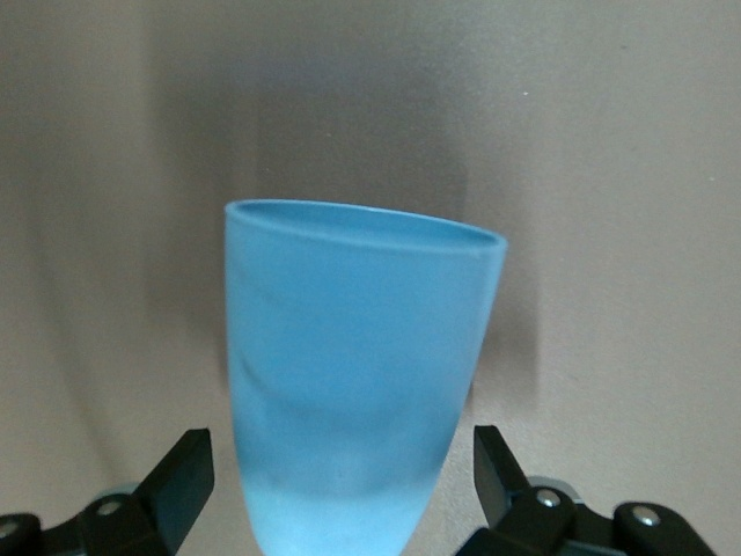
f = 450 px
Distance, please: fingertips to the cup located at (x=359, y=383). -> 4.1 centimeters.
